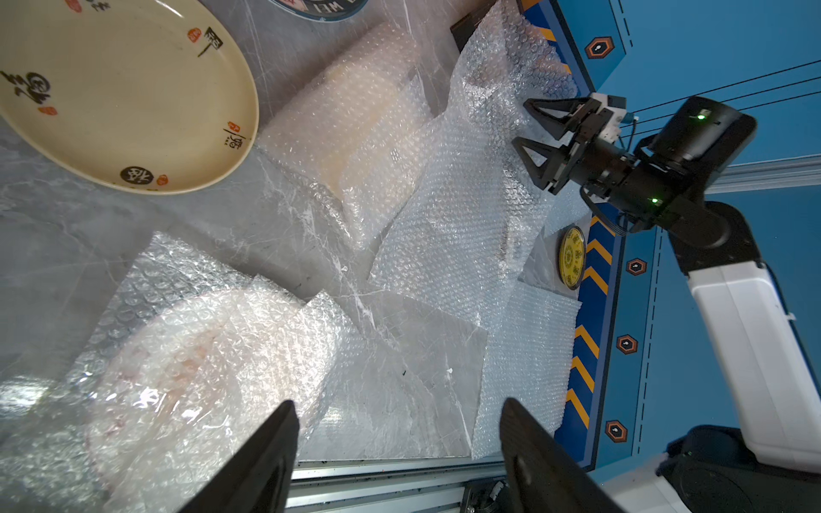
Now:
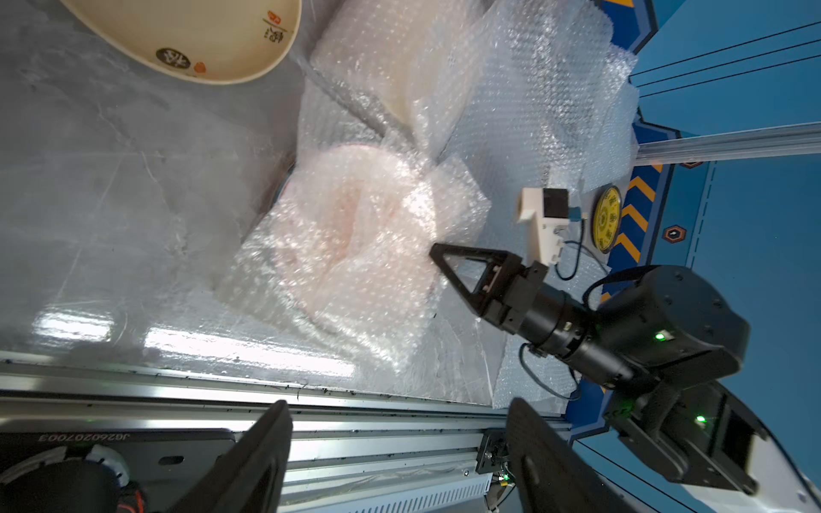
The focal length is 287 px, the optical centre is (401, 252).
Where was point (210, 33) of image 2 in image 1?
[173, 147]
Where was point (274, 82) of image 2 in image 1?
[235, 179]
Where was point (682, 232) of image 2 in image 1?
[643, 265]
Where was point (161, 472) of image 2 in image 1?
out of view
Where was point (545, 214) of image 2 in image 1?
moved
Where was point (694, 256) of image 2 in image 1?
[656, 288]
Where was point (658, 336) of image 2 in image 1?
moved
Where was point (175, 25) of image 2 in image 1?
[139, 144]
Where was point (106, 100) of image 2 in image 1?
[71, 217]
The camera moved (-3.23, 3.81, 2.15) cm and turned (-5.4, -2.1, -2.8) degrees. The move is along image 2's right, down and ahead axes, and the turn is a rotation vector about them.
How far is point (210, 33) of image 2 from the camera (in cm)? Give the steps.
Same point in image 1: (173, 147)
Lens distortion: small, but non-square pixels can throw off triangulation
Depth by eye ~ 20.5 cm
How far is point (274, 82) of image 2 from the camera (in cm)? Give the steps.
Same point in image 1: (235, 179)
Lens distortion: small, but non-square pixels can throw off triangulation
Depth by eye ~ 23.5 cm
